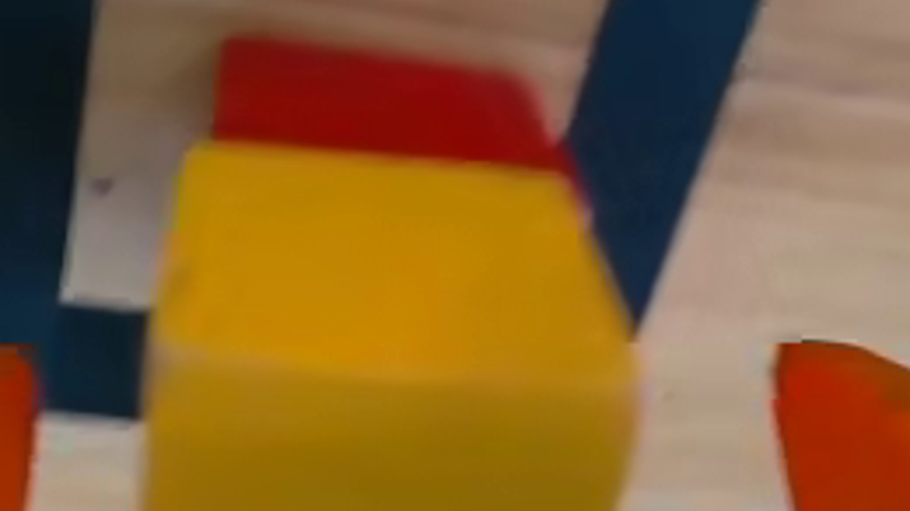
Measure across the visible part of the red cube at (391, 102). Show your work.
Real span ~ 4.1 cm
Opposite edges: (214, 86), (545, 117)
Span in pixels = sqrt((545 - 214)**2 + (117 - 86)**2) = 332 px
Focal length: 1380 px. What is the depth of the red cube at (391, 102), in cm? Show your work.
Depth = focal length * real span / span in pixels = 1380 * 4.1 / 332 = 17.0 cm
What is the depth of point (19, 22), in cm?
17.0
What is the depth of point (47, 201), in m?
0.18
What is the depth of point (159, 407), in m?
0.10
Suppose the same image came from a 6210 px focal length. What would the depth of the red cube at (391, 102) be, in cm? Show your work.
Depth = focal length * real span / span in pixels = 6210 * 4.1 / 332 = 76.7 cm
